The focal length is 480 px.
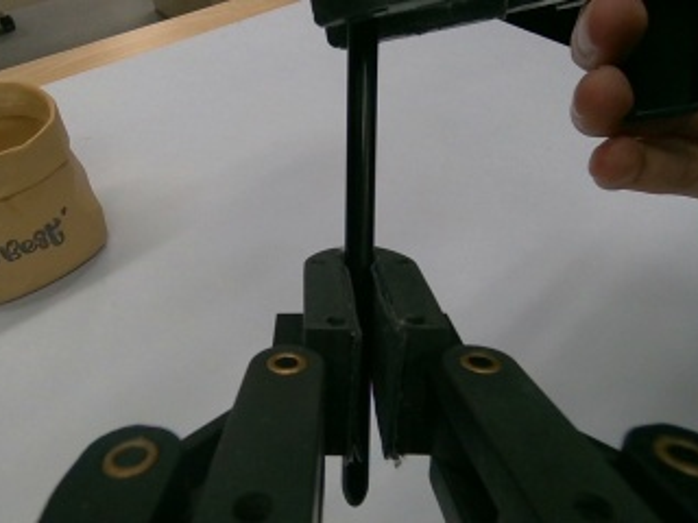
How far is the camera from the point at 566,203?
0.29 m

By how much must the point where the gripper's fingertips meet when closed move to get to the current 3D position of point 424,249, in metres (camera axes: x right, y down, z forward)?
(0.040, -0.014, 0.146)

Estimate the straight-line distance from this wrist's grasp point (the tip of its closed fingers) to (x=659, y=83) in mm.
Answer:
119

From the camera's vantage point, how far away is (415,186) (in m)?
0.29

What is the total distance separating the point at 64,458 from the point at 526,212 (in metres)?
0.26

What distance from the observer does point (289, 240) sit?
0.850 feet

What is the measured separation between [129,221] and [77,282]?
4.8 centimetres

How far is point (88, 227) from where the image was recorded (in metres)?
0.23

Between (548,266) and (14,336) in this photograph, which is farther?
(548,266)

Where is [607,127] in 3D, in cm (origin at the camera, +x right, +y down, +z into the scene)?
(8.3, -4.4, 16.0)

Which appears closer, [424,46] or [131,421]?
[131,421]

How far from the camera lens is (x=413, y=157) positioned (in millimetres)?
313

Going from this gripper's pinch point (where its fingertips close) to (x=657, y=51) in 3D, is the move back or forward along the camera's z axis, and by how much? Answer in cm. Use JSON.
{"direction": "forward", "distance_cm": 3.7}

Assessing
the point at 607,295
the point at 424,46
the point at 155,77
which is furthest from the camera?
the point at 424,46

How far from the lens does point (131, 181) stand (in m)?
0.28

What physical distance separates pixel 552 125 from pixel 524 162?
53 mm

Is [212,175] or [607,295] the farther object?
[212,175]

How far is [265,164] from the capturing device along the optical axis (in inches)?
11.88

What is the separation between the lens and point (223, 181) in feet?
0.95

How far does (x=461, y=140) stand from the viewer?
0.33 meters

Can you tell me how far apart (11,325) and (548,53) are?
1.438ft

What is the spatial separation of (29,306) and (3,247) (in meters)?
0.04

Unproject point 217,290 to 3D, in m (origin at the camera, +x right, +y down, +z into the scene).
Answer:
(-0.067, 0.015, 0.234)

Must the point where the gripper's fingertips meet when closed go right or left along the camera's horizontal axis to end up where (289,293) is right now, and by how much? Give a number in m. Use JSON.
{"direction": "left", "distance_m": 0.030}

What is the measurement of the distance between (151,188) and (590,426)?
0.26 m

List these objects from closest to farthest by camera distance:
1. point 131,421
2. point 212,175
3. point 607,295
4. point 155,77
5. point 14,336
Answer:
1. point 131,421
2. point 14,336
3. point 607,295
4. point 212,175
5. point 155,77

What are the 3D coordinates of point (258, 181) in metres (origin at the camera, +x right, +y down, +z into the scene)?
(-0.056, -0.049, 0.290)
